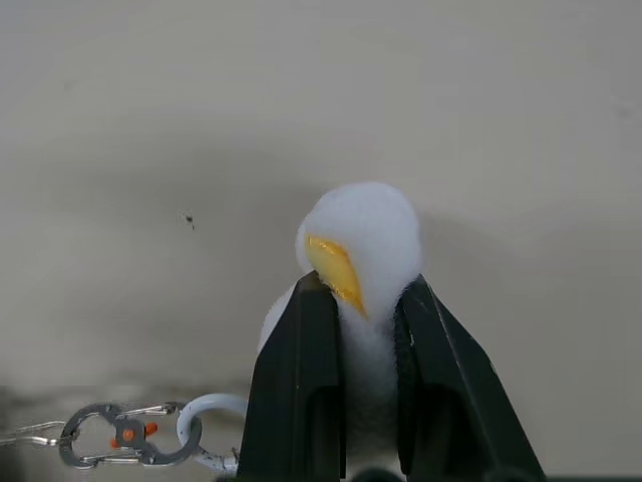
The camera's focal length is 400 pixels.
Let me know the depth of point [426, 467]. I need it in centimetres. Roughly 6.4 centimetres from the viewpoint.
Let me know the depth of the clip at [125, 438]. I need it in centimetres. Roughly 11.2 centimetres from the viewpoint.
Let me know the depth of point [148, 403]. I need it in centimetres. Roughly 11.7 centimetres from the viewpoint.
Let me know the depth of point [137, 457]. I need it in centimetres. Roughly 11.0 centimetres from the viewpoint.
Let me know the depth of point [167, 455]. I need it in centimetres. Roughly 11.0 centimetres from the viewpoint.
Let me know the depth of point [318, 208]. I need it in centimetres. Roughly 8.1 centimetres from the viewpoint.
